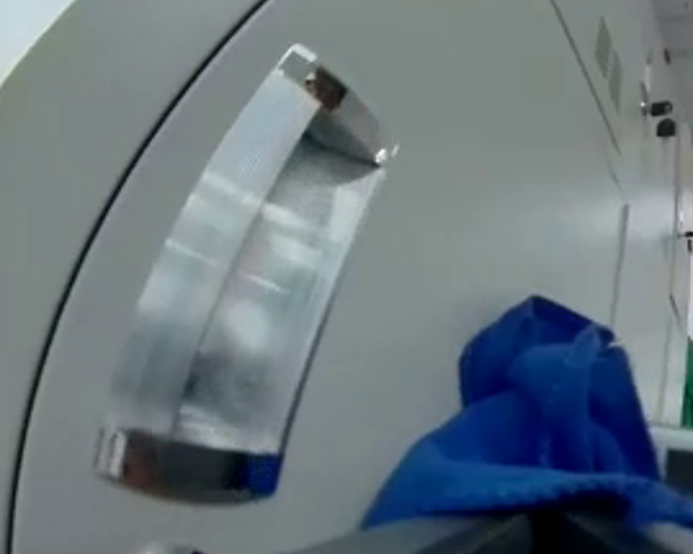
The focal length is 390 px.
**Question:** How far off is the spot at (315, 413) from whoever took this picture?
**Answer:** 0.105 meters

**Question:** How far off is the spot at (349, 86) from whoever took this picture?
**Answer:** 0.113 meters

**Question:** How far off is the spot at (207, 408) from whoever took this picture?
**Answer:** 0.090 meters

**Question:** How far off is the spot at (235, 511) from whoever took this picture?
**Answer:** 0.091 meters

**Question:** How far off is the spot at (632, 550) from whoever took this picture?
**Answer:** 0.052 meters

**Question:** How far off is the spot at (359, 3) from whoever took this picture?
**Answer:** 0.114 meters

